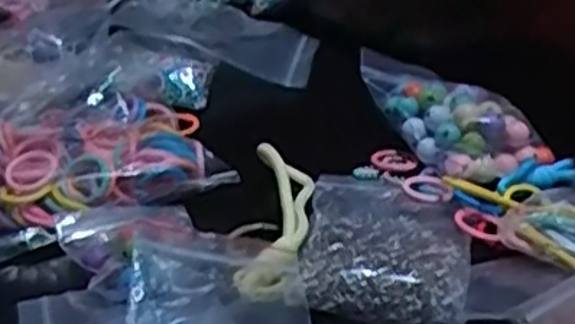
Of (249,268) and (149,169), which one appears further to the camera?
(149,169)

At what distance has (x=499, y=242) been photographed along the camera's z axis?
0.388 metres

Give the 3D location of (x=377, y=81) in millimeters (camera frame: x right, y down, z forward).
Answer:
(49, -43, 470)

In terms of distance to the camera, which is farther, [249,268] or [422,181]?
[422,181]

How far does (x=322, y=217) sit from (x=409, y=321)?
6.4 centimetres

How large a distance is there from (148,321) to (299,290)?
65 mm

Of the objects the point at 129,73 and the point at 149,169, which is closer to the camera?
the point at 149,169

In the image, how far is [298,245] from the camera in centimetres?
37.2

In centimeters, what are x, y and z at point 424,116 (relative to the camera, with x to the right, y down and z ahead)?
(7.1, -2.4, 45.2)

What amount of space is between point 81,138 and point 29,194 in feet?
0.133

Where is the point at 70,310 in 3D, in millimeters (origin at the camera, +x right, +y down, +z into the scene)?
(-89, 60, 349)

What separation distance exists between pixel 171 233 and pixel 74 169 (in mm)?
83

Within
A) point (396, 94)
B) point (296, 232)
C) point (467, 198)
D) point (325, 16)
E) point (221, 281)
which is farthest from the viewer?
point (325, 16)

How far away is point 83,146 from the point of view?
0.409m

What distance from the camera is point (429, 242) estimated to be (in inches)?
14.82

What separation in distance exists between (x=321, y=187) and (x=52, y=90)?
0.159 metres

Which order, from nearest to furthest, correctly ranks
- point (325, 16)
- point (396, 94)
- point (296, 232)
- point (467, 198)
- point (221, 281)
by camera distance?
point (221, 281) → point (296, 232) → point (467, 198) → point (396, 94) → point (325, 16)

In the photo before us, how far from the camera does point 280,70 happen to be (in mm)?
534

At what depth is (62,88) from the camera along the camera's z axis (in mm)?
479

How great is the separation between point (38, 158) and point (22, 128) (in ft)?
0.118

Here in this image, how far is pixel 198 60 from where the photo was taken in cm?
52.2

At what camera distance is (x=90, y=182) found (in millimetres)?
399

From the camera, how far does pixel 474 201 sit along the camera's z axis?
1.370 ft
